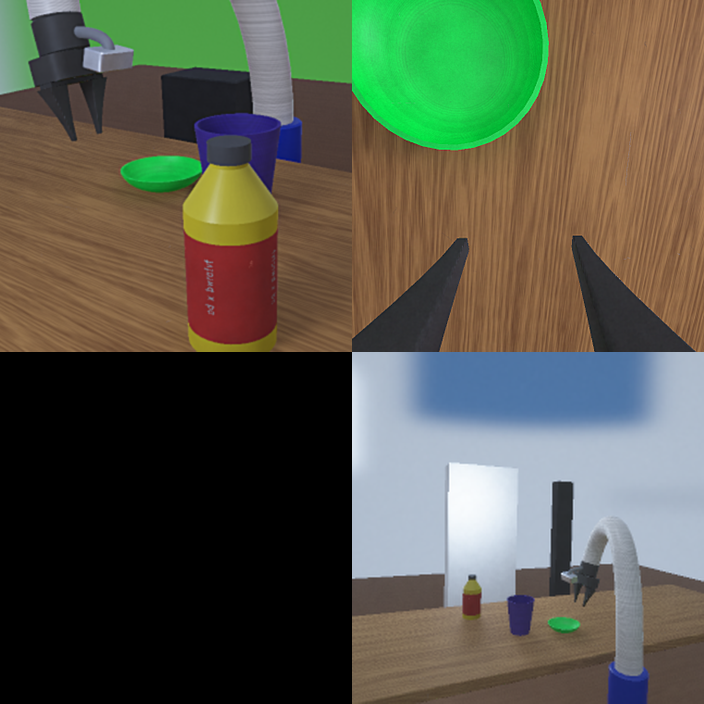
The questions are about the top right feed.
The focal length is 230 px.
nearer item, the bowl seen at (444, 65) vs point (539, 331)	the bowl seen at (444, 65)
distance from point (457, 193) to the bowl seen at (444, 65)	80 mm
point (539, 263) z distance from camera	166 mm
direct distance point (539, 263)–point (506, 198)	56 mm
